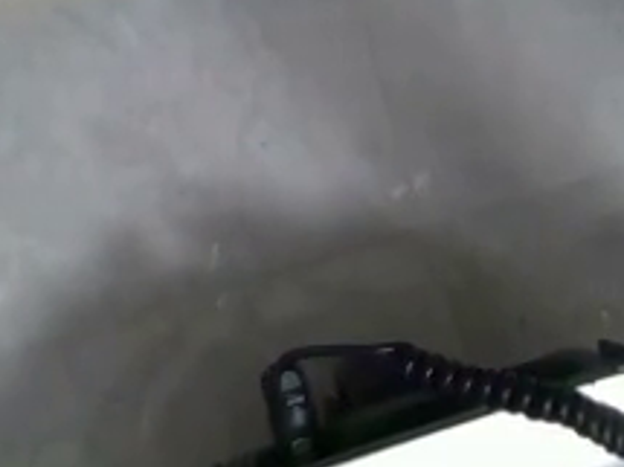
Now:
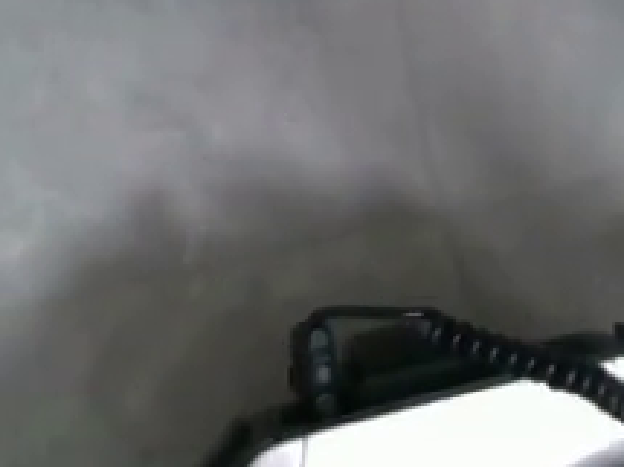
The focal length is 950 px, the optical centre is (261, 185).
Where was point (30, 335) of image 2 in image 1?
[15, 382]
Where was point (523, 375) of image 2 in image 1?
[499, 407]
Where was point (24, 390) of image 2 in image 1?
[14, 438]
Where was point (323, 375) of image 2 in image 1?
[298, 418]
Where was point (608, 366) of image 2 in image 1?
[588, 391]
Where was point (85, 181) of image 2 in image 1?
[59, 223]
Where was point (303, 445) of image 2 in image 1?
out of view
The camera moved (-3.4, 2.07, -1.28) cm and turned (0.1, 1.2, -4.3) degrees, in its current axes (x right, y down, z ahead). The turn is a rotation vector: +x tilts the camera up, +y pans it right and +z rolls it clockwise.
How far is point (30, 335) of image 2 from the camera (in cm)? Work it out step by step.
Same point in image 1: (15, 382)
Lens distortion: small
With the camera's turn undone = (15, 382) rotated by (-0.1, -1.2, 4.3) degrees = (-21, 365)
Parallax in x = -21 - 30 = -51 px
Pixels from centre = -21 - 261 = -282 px
Depth = (focal length * move right - pixels from centre * move ahead) / parallax = (950 * (-3.4) - (-282) * (-1.28)) / (-51) = (-3230 - 360.96) / (-51) = -3590.96 / (-51) = 70.4 cm
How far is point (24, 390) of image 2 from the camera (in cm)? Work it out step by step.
Same point in image 1: (14, 438)
Lens distortion: small
With the camera's turn undone = (14, 438) rotated by (-0.1, -1.2, 4.3) degrees = (-26, 421)
Parallax in x = -26 - 24 = -50 px
Pixels from centre = -26 - 261 = -287 px
Depth = (focal length * move right - pixels from centre * move ahead) / parallax = (950 * (-3.4) - (-287) * (-1.28)) / (-50) = (-3230 - 367.36) / (-50) = -3597.36 / (-50) = 71.9 cm
